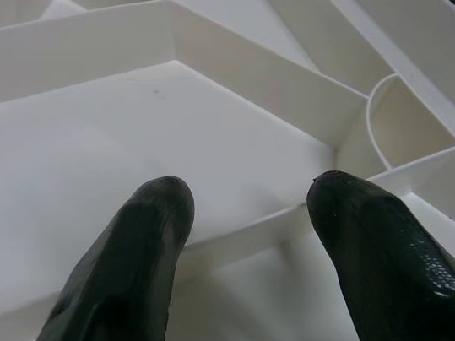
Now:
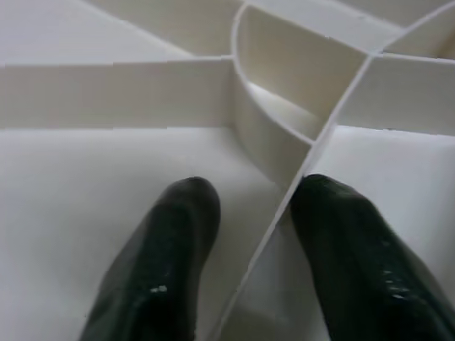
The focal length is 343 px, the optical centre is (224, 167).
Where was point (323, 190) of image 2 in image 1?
on the gripper
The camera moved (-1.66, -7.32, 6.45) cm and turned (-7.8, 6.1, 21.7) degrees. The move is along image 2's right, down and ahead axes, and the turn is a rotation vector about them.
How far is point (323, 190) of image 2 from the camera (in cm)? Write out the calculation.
Match in image 1: it moves with the camera, so can't triangulate
Depth by eye ~ 8.2 cm
